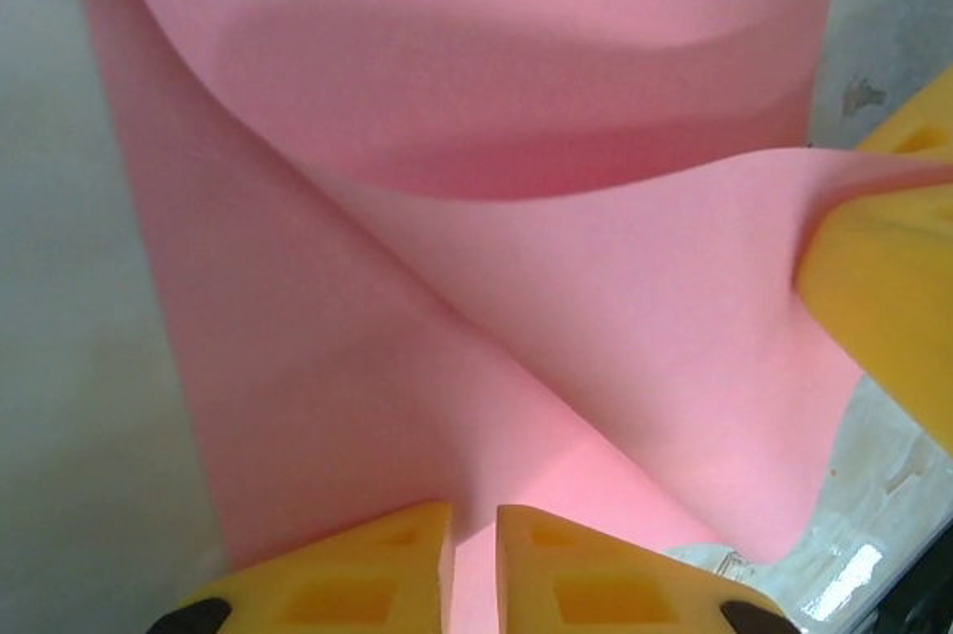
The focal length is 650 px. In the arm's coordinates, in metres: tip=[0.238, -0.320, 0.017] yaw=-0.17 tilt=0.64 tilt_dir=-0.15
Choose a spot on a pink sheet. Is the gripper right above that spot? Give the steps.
Pink sheet: pixel (461, 264)
Going straight down, the gripper lands at: (467, 523)
Error right in the image ~ -0.002 m
Error up in the image ~ 0.042 m
Image right, in the arm's axes = (cos(yaw), sin(yaw)) = (cos(-0.17), sin(-0.17)) = (0.986, -0.169)
Image up, in the arm's axes = (-sin(yaw), cos(yaw)) = (0.169, 0.986)
Move = error right * image right + error up * image up = -0.002 * (0.986, -0.169) + 0.042 * (0.169, 0.986) = (0.005, 0.042) m
New position = tip + move = (0.238, -0.320) + (0.005, 0.042) = (0.243, -0.278) m
Length of the move = sqrt(0.005**2 + 0.042**2) = 0.042 m
Lined up (within 0.02 m)? 0.042 >= 0.02, so no
